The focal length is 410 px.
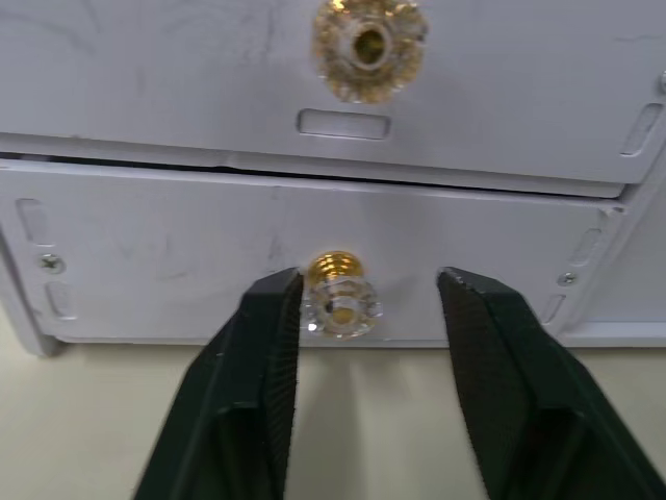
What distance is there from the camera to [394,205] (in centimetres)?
9.7

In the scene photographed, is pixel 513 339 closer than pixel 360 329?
Yes

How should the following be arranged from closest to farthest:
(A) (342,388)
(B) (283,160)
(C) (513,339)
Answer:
(C) (513,339), (B) (283,160), (A) (342,388)

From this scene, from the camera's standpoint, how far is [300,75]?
0.08m

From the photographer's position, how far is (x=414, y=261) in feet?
0.35

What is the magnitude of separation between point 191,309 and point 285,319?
4.4cm

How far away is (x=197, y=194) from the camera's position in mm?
91

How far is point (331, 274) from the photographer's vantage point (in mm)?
94

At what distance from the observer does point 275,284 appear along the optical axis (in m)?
0.09

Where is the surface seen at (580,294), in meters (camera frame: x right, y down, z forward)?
(0.074, 0.015, 0.119)

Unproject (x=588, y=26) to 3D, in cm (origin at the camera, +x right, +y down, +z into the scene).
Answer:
(5.1, -4.2, 7.9)

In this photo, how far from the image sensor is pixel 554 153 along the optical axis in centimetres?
9.3

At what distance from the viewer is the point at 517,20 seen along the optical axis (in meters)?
0.08

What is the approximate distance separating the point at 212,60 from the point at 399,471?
10.9 cm

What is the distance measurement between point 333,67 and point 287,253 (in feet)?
0.15

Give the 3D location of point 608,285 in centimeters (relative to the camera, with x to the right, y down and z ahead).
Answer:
(8.8, 1.3, 12.7)

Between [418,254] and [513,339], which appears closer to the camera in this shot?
[513,339]

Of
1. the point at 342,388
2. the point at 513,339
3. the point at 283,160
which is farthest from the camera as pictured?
the point at 342,388

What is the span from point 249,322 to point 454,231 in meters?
0.06

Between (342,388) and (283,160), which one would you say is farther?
(342,388)

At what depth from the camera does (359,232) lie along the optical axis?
0.331 feet

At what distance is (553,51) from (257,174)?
0.07 metres

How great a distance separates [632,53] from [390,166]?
2.11 inches
